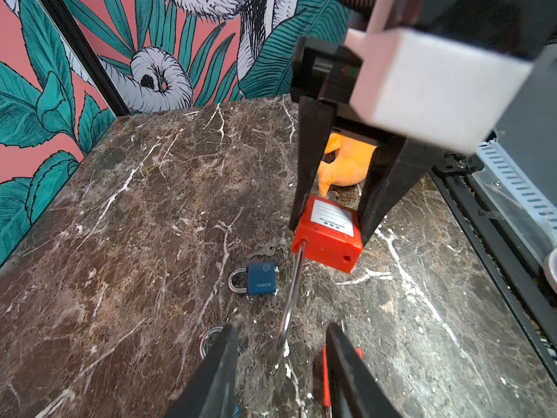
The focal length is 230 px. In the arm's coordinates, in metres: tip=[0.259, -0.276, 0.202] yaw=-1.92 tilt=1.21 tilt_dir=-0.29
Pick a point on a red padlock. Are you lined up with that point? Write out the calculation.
Red padlock: at (329, 230)
Going straight down, the gripper lands at: (309, 393)
Offset right in the picture ~ 0.030 m
Offset up in the picture ~ 0.056 m
Picture right, in the arm's axes = (cos(yaw), sin(yaw)) = (cos(-1.92), sin(-1.92)) = (-0.342, -0.940)
Picture up, in the arm's axes = (-sin(yaw), cos(yaw)) = (0.940, -0.342)
Move = offset right * picture right + offset up * picture up = 0.030 * (-0.342, -0.940) + 0.056 * (0.940, -0.342) = (0.042, -0.047) m
Target = tip + move = (0.259, -0.276) + (0.042, -0.047) = (0.301, -0.323) m
Length of the move = sqrt(0.042**2 + (-0.047)**2) = 0.063 m
Lined up (within 0.02 m)? 0.063 >= 0.02, so no
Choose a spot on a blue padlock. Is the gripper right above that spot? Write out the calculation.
Blue padlock: at (259, 272)
Going straight down, the gripper lands at: (309, 393)
Offset right in the picture ~ -0.051 m
Offset up in the picture ~ 0.117 m
Picture right, in the arm's axes = (cos(yaw), sin(yaw)) = (cos(-1.92), sin(-1.92)) = (-0.342, -0.940)
Picture up, in the arm's axes = (-sin(yaw), cos(yaw)) = (0.940, -0.342)
Move = offset right * picture right + offset up * picture up = -0.051 * (-0.342, -0.940) + 0.117 * (0.940, -0.342) = (0.127, 0.008) m
Target = tip + move = (0.259, -0.276) + (0.127, 0.008) = (0.386, -0.268) m
Length of the move = sqrt(0.127**2 + 0.008**2) = 0.127 m
Lined up (within 0.02 m)? 0.127 >= 0.02, so no
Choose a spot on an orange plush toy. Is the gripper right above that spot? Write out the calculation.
Orange plush toy: at (345, 171)
Going straight down, the gripper lands at: (309, 393)
Offset right in the picture ~ 0.083 m
Offset up in the picture ~ 0.245 m
Picture right, in the arm's axes = (cos(yaw), sin(yaw)) = (cos(-1.92), sin(-1.92)) = (-0.342, -0.940)
Picture up, in the arm's axes = (-sin(yaw), cos(yaw)) = (0.940, -0.342)
Move = offset right * picture right + offset up * picture up = 0.083 * (-0.342, -0.940) + 0.245 * (0.940, -0.342) = (0.202, -0.162) m
Target = tip + move = (0.259, -0.276) + (0.202, -0.162) = (0.461, -0.438) m
Length of the move = sqrt(0.202**2 + (-0.162)**2) = 0.259 m
Lined up (within 0.02 m)? 0.259 >= 0.02, so no
